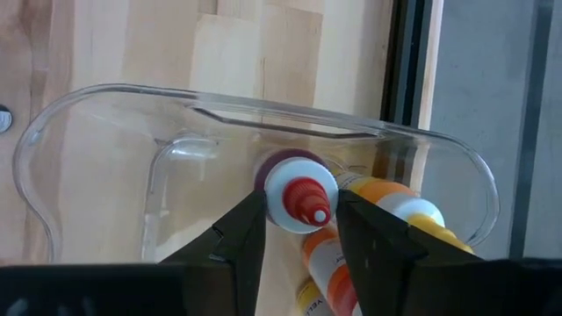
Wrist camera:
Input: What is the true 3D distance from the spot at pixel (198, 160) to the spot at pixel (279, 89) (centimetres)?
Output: 7.5 centimetres
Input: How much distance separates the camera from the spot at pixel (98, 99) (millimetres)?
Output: 183 millimetres
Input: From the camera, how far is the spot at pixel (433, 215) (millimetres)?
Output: 111 millimetres
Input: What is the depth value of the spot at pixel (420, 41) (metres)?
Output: 0.200 metres
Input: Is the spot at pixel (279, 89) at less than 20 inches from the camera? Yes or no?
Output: yes
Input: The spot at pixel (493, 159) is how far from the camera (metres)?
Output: 1.219 metres
